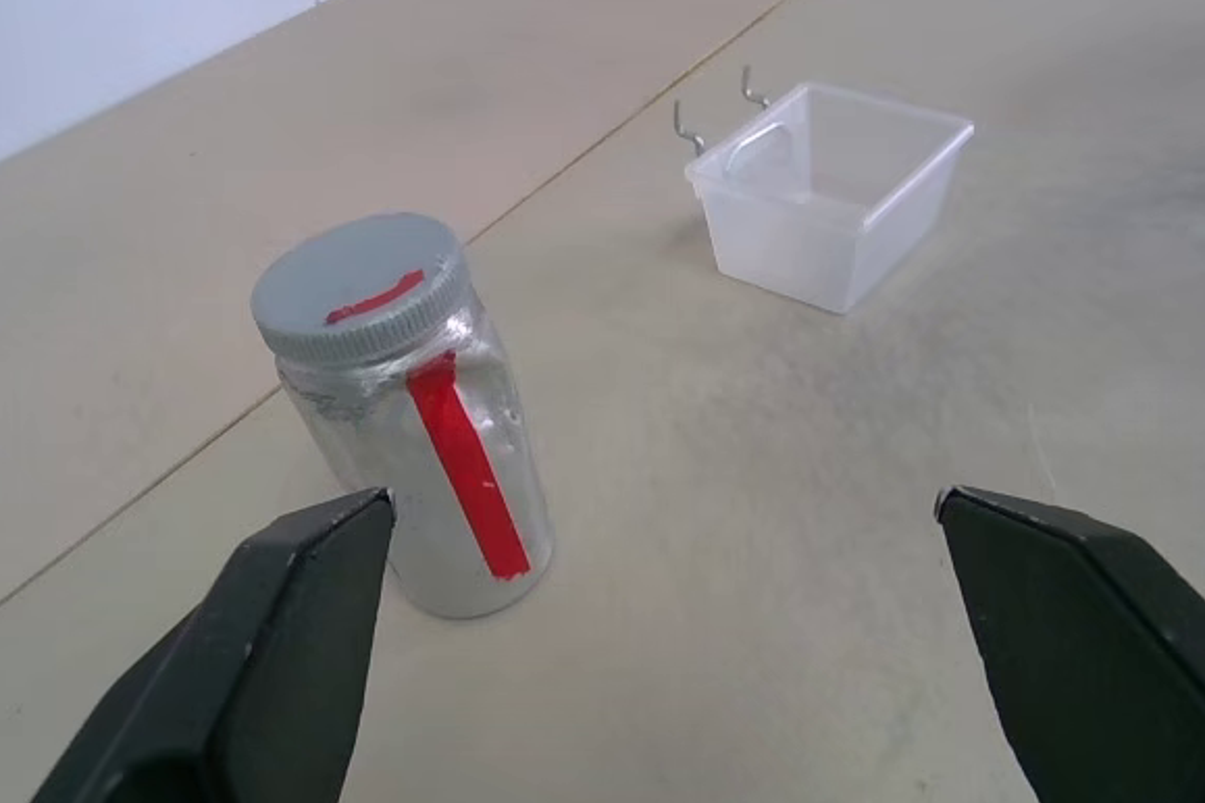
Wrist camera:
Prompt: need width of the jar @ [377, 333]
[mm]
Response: 50 mm.

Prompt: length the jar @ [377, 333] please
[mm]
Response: 113 mm.

